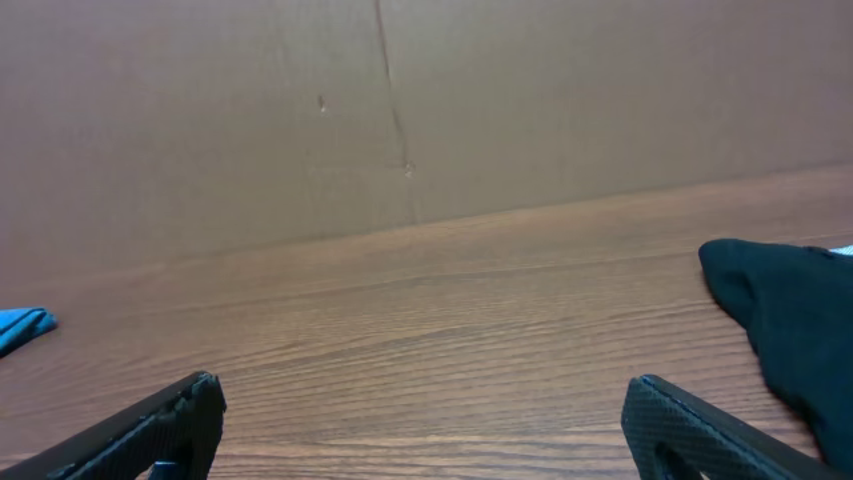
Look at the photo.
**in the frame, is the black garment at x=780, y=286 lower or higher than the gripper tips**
higher

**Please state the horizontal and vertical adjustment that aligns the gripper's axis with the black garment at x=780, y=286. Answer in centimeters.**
right by 27.1 cm, then down by 9.7 cm

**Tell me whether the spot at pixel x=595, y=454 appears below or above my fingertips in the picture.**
below

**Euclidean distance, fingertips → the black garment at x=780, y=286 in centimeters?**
35.7 cm

